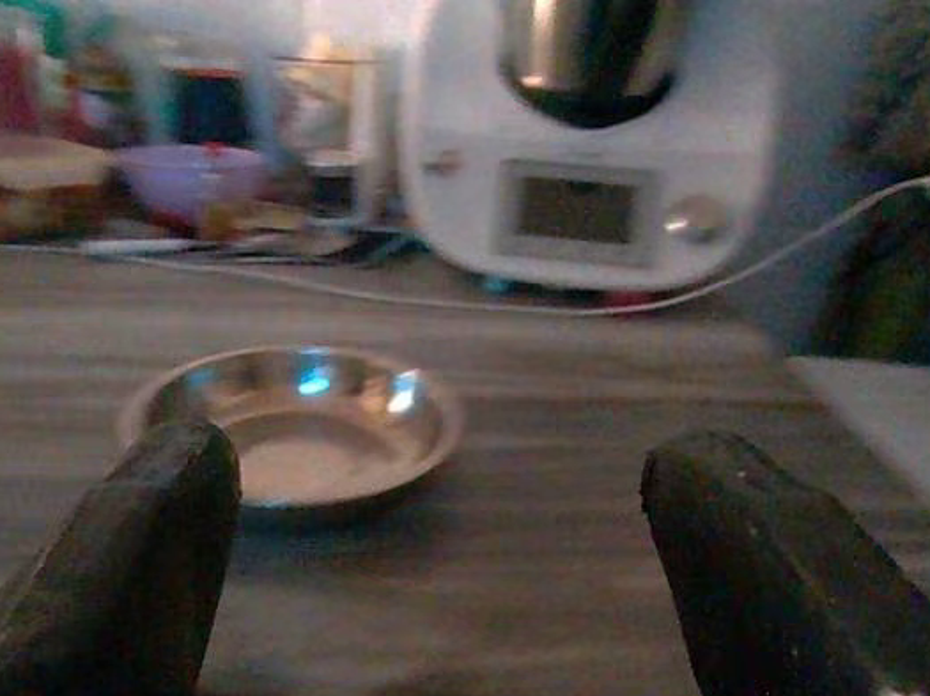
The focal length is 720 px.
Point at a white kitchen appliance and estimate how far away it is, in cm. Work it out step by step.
Position in the image: (643, 202)
Edge pixels: (401, 145), (776, 145)
Size in pixels = 776 - 401 = 375 px
Actual size ~ 28.6 cm
Depth = focal length * actual size / size in pixels = 720 * 28.6 / 375 = 54.9 cm
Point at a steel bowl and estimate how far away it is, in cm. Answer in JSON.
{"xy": [333, 429], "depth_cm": 33.5}
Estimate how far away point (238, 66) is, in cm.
76.7
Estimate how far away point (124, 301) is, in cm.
49.8
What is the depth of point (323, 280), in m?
0.56
